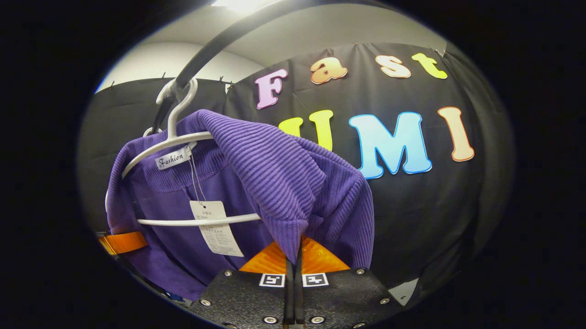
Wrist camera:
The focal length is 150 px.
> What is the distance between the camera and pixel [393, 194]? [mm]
500 mm
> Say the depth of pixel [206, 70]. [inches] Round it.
58 in
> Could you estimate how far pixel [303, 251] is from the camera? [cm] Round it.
10 cm
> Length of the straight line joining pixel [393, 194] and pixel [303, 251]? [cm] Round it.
57 cm
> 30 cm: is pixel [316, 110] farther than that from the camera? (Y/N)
Y
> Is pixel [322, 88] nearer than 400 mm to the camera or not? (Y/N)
N
